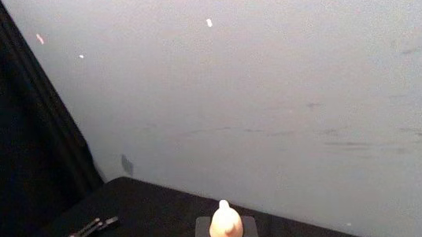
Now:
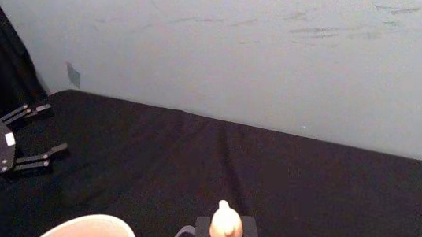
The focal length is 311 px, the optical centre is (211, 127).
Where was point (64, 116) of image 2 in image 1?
[120, 207]
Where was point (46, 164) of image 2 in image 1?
out of view
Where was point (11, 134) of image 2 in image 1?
out of view
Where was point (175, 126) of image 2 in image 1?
hidden
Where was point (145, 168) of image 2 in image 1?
out of view
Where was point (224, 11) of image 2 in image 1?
[263, 124]
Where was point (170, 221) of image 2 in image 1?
out of view
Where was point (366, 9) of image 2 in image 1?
[393, 130]
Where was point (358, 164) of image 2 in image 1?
out of view
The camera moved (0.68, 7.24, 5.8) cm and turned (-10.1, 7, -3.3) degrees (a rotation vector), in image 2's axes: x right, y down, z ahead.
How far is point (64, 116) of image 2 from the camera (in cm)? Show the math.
Same point in image 1: (120, 207)
Lens distortion: small
Corrected for the turn = (120, 207) rotated by (10.1, -7, 3.3) degrees = (77, 146)
Parallax in y = 146 − 116 = 30 px
Pixels from centre = 146 − 127 = 19 px
Depth = (focal length × move down − pixels from centre × move ahead) / parallax = (311 × 7.24 − 19 × 5.8) / 30 = (2251.64 − 110.2) / 30 = 2141.44 / 30 = 71.4 cm
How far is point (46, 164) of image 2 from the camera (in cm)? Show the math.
Same point in image 1: out of view, so can't triangulate
Depth ≈ 34.7 cm
